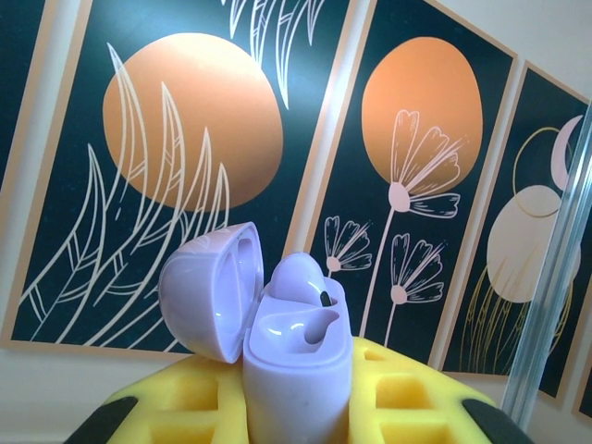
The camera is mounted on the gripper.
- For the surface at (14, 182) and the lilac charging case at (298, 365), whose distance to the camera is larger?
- the surface at (14, 182)
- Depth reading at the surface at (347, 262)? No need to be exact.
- 592 mm
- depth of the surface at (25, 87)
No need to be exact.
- 398 mm
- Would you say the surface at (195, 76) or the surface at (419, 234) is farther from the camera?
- the surface at (419, 234)
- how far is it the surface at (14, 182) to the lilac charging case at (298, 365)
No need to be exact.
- 473 mm
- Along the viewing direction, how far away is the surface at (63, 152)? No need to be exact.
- 420 mm
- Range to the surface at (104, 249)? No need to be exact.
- 450 mm
